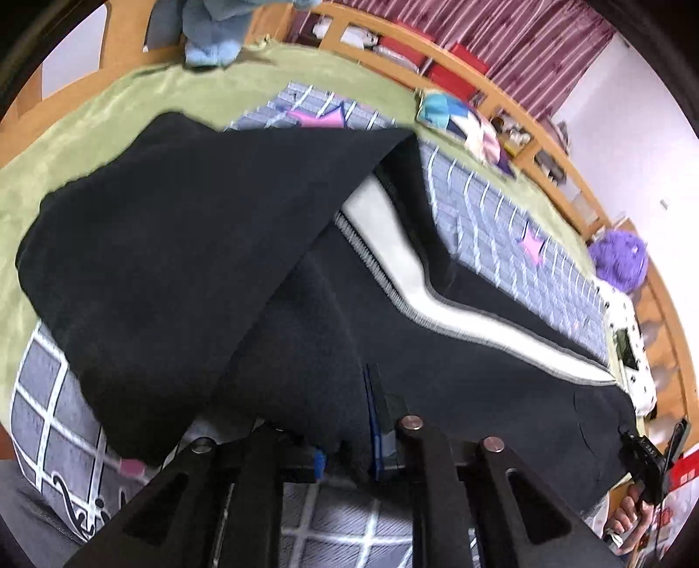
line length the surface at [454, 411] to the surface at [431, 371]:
1.4 inches
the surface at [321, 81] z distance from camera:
20.1 inches
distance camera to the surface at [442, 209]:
14.2 inches
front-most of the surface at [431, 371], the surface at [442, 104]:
The surface at [431, 371]
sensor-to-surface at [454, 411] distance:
7.0 inches
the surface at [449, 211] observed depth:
14.5 inches
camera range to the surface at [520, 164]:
35.3 inches
